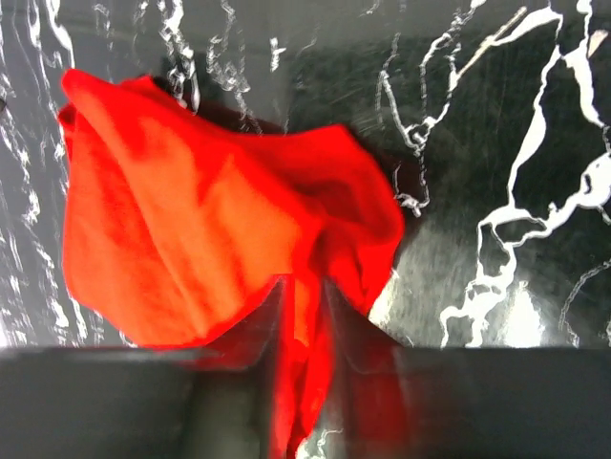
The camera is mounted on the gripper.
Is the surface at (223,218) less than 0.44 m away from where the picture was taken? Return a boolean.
true
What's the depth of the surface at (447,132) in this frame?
0.165 m
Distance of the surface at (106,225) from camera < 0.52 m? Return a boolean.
true
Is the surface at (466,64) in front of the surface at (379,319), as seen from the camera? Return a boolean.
true
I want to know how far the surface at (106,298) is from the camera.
0.296 m
